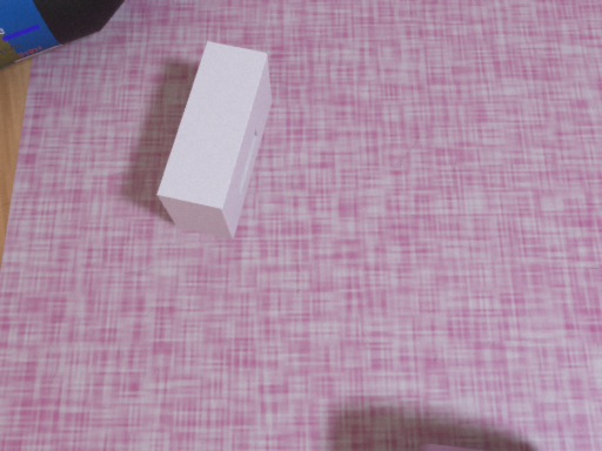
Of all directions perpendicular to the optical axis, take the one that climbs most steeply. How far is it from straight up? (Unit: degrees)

About 72°.

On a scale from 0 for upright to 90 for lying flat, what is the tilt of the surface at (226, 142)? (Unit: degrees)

About 90°.

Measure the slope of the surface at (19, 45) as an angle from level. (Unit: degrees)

About 84°.

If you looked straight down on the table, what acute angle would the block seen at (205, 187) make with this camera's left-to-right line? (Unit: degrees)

About 77°.

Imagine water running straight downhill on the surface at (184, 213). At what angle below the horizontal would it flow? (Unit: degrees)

About 90°.

